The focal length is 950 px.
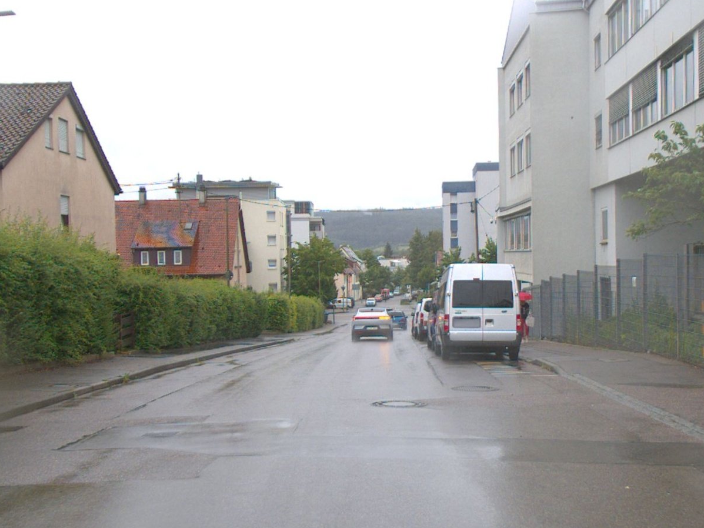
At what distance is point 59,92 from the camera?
33.6 meters

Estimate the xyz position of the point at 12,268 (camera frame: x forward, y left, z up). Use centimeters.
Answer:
(1765, 624, -8)

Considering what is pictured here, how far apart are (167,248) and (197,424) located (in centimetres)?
5634

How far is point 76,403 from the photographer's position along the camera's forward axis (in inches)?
610

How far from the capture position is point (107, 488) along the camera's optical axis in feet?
25.8

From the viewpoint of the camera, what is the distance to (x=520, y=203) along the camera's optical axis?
164ft

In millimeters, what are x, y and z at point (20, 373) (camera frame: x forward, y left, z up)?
(18821, 6499, -2056)

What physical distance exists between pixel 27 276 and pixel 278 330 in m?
46.5

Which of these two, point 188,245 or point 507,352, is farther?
point 188,245

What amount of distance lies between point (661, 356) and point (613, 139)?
854 inches

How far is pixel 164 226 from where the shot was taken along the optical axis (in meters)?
69.5

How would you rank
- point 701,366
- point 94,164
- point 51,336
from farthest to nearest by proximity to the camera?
point 94,164 → point 51,336 → point 701,366

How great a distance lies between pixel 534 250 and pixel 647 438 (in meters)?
36.0

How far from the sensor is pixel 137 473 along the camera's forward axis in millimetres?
8429

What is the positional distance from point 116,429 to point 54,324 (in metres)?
9.37

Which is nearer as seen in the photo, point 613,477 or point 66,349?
point 613,477

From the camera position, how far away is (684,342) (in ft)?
61.2

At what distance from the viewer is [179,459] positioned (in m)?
8.95

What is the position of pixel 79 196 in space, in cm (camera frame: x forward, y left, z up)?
(3505, 993, 232)

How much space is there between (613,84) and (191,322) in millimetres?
19179

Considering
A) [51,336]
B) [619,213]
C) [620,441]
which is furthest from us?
[619,213]

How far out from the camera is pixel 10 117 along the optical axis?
103 ft

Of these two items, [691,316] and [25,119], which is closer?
[691,316]
